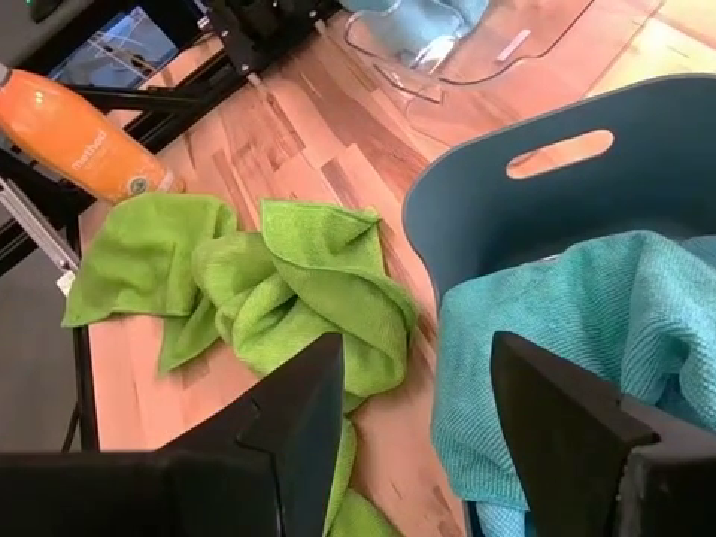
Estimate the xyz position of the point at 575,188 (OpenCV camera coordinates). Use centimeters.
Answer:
(13.3, -4.9, 29.0)

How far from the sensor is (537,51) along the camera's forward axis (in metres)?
0.441

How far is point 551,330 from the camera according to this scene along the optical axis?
0.714 feet

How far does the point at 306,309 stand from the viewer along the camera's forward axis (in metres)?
0.377

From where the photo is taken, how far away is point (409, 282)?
389 millimetres

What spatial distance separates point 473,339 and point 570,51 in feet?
1.081

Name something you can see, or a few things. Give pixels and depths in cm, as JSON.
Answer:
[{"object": "teal towel", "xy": [609, 328], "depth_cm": 20.7}]

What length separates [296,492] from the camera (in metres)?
0.067

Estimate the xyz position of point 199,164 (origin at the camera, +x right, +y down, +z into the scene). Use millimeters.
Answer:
(-195, -128, 604)

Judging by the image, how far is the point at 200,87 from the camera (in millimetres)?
649

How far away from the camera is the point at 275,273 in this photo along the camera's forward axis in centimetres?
38.5

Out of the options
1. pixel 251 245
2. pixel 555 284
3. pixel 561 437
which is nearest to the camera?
pixel 561 437

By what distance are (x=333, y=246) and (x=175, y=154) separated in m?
0.344

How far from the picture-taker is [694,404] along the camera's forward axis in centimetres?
16.9

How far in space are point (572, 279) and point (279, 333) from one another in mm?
223

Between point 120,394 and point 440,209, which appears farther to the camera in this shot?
point 120,394

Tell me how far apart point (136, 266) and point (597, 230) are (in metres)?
0.442

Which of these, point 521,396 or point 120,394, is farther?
point 120,394
